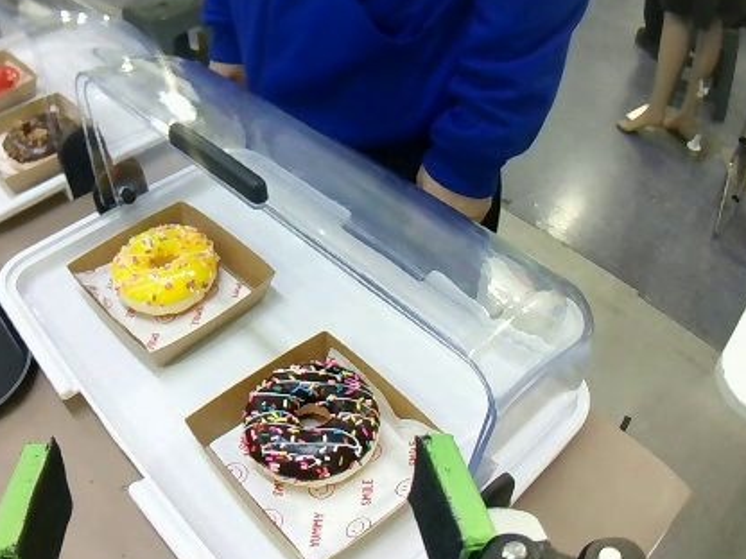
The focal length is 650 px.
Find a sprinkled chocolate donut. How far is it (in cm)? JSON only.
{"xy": [334, 448], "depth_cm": 41.1}
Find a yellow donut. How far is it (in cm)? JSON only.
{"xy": [165, 266], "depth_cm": 55.3}
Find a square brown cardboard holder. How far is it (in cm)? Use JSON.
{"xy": [241, 262], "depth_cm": 56.5}
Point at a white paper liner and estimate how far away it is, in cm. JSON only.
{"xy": [321, 520], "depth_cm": 40.4}
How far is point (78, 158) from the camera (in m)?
0.672
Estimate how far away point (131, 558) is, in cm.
39.8
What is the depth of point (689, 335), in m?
1.509
